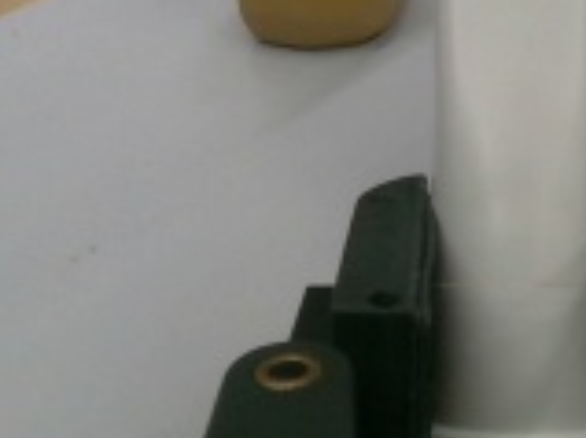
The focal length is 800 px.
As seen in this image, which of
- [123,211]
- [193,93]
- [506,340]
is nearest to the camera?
[506,340]

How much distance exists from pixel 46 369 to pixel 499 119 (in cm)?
17.2

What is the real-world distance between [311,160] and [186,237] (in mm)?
48

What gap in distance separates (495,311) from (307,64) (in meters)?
0.245

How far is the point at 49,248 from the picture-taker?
260mm

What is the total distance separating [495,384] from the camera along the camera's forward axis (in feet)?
0.261

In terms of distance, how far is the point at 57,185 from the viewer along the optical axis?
0.930 feet

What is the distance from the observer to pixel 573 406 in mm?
78

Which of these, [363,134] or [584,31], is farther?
[363,134]

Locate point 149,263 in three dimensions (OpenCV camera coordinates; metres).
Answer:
(-0.041, 0.013, 0.247)

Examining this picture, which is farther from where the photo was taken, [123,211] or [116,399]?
[123,211]

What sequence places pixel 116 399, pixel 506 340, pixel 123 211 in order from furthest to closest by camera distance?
pixel 123 211 → pixel 116 399 → pixel 506 340

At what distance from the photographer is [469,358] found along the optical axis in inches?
3.19

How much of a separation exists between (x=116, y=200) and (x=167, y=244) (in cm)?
3.2

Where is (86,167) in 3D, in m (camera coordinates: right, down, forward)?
(-0.068, -0.018, 0.289)

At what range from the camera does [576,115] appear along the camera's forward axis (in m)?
0.081

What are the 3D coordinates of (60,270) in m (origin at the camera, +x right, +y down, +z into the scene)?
(-0.067, 0.015, 0.252)

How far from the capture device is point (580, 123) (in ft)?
0.264

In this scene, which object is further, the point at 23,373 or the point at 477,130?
the point at 23,373

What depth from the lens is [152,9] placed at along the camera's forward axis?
1.219 ft

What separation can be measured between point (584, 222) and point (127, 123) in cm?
24.6

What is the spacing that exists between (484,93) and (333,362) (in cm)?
3.5

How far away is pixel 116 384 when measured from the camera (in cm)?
21.5
